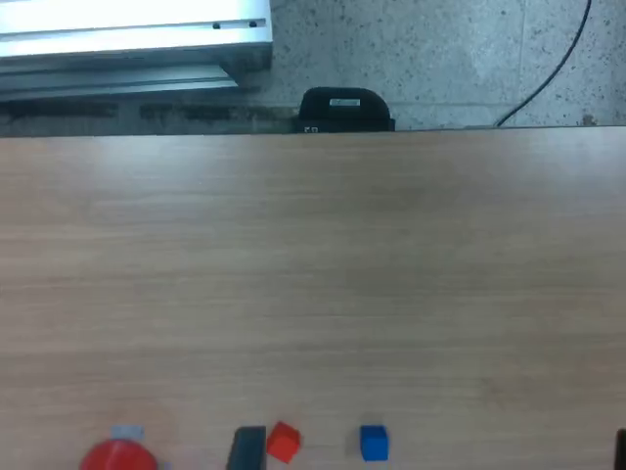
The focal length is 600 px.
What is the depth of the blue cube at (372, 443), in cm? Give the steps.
Physical size ≈ 2.9 cm
Opposite edges: (360, 443), (388, 443)
Apparent size = 388 − 360 = 28 px
Distance from the camera = focal length × physical size ÷ apparent size = 600 × 2.9 ÷ 28 = 62.1 cm
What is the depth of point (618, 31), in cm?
130.6
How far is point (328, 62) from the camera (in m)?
1.272
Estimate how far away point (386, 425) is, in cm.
63.6
